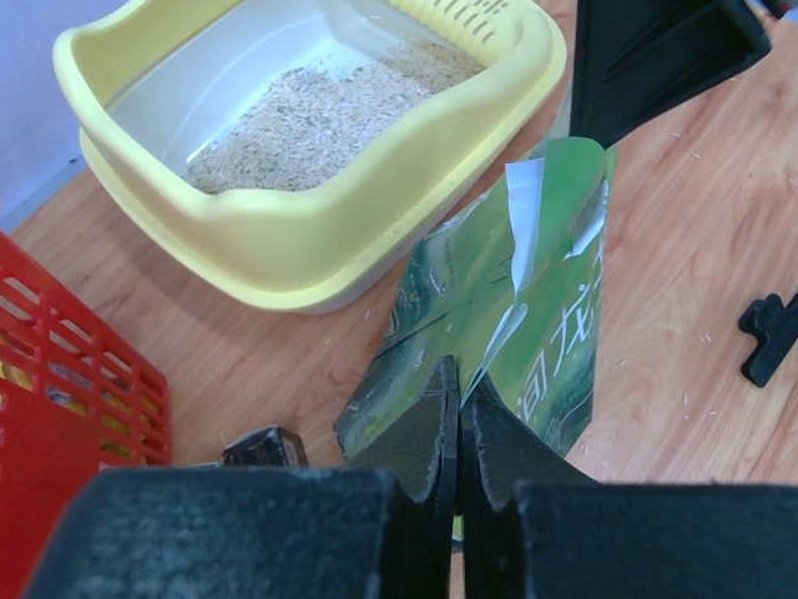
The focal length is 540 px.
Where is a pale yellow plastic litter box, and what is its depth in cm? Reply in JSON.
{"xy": [299, 237], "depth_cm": 33.0}
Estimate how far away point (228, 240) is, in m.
0.331
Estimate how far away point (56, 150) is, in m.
0.519
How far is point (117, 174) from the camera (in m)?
0.377
